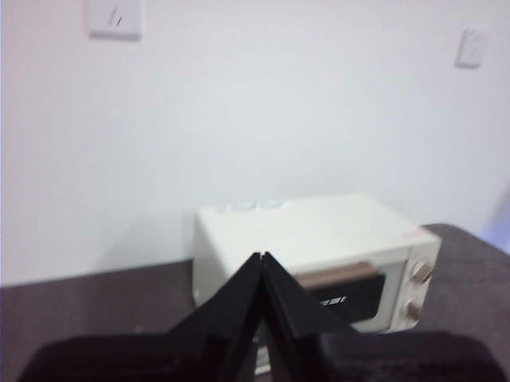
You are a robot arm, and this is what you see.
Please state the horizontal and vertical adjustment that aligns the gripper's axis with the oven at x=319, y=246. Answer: Right 87 mm; down 194 mm
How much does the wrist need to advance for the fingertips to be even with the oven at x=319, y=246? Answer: 371 mm
